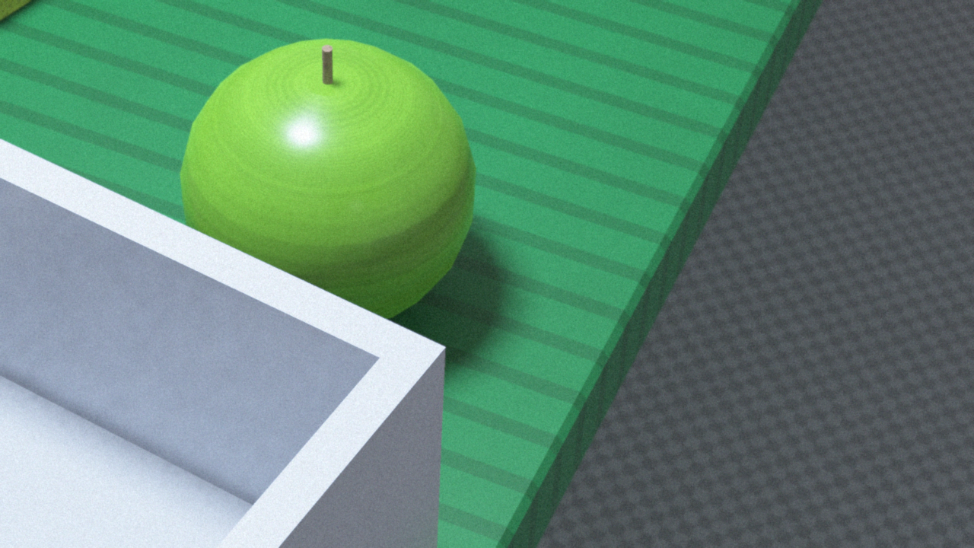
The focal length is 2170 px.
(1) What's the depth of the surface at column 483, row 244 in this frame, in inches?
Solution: Around 22.7 in.
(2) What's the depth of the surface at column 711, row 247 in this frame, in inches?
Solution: Around 65.8 in.
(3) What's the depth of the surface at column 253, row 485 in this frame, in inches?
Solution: Around 19.8 in.
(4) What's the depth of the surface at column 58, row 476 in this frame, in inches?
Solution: Around 20.1 in.
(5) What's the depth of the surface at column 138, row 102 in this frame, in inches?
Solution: Around 24.0 in.
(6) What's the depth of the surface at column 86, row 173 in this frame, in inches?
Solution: Around 23.2 in.
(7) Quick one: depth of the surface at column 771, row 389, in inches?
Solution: Around 61.9 in.
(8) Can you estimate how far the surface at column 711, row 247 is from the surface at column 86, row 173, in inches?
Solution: Around 44.0 in.
